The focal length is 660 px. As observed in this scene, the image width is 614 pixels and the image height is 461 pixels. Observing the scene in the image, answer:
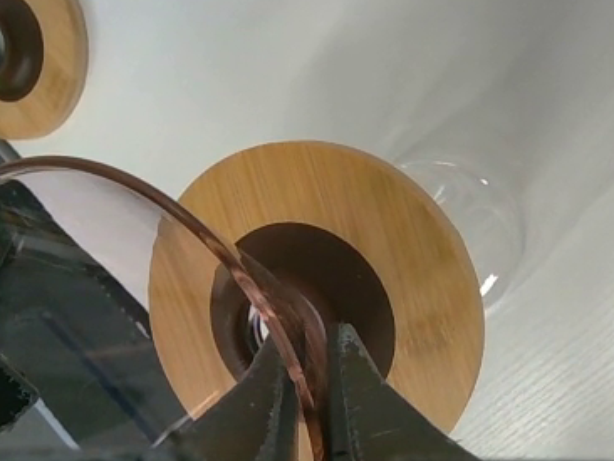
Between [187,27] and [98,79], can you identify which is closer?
[187,27]

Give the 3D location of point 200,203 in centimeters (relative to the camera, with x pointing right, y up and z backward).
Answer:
(-3.4, 0.8, -21.3)

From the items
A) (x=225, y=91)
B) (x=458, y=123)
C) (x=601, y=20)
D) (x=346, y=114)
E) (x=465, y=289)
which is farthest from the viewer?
(x=225, y=91)

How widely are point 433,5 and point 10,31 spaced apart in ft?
0.879

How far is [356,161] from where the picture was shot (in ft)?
0.655

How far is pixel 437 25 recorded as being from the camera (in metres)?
0.321

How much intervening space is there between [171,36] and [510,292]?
0.241 m

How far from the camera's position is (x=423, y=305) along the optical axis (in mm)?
196

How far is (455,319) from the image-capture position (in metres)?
0.194

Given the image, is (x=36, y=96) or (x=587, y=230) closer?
(x=587, y=230)

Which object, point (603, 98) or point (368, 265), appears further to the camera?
point (603, 98)

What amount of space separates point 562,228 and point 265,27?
188 millimetres

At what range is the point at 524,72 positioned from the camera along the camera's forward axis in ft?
1.006

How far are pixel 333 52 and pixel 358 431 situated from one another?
0.290 metres

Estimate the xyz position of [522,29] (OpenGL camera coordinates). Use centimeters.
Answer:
(10.0, 9.3, -30.4)

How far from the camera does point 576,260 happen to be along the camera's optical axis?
1.011ft

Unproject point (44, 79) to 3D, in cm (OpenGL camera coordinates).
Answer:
(-16.7, 9.6, -42.4)

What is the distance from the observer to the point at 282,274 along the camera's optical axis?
20.6cm

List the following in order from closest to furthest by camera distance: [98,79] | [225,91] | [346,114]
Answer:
[346,114], [225,91], [98,79]

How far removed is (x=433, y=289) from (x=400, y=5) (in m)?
0.185

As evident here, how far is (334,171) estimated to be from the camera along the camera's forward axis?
7.91 inches

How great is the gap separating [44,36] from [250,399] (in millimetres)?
388

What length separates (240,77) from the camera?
37.4 centimetres
